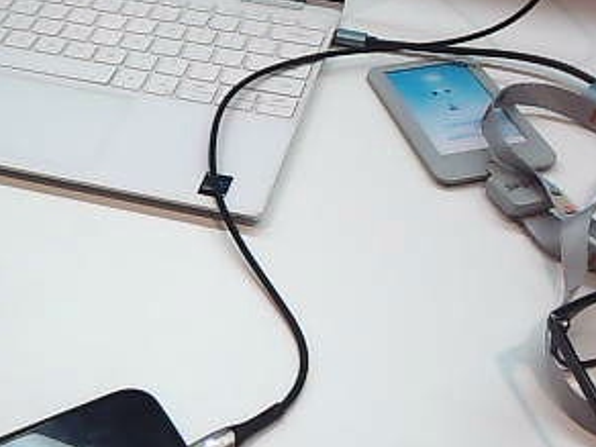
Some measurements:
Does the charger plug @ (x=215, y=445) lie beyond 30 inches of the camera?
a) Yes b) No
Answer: b
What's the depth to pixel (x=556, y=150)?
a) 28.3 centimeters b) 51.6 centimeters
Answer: b
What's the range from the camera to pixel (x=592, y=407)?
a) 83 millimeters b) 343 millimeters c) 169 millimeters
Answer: b
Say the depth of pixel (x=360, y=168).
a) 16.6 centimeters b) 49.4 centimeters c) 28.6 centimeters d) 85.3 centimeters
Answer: b
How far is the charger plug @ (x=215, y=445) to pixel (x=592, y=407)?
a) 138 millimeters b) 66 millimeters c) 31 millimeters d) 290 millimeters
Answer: a
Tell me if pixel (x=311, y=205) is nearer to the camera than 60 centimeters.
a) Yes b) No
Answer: a
